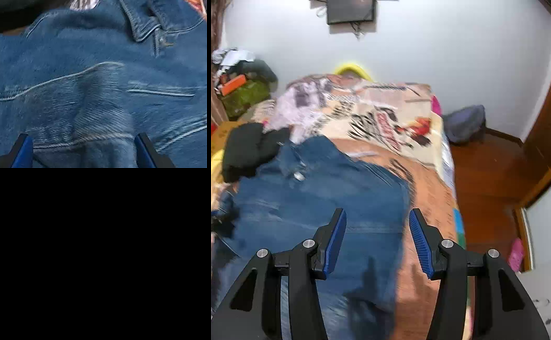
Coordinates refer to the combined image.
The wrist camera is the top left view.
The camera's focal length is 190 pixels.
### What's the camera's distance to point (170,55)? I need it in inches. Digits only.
10.1

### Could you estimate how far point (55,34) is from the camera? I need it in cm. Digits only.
23.3

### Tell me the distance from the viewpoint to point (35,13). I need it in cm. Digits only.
24.0

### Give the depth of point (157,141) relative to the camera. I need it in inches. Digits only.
6.1

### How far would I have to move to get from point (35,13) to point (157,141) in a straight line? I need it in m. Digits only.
0.218

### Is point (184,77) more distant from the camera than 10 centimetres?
yes

